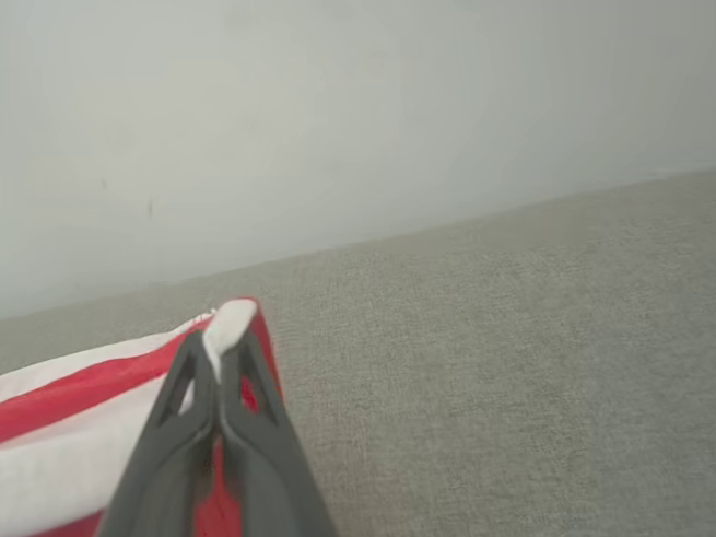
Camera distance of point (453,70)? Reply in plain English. The distance between the lens and point (453,70) is 46.2 centimeters.
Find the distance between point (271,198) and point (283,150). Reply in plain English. The real-world distance between point (271,198) and point (283,150) is approximately 4.6 centimeters.
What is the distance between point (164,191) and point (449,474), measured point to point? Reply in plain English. Taking depth into account, point (164,191) and point (449,474) are 38.3 centimeters apart.
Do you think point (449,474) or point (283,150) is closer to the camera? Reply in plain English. Of point (449,474) and point (283,150), nearest the camera position is point (449,474).
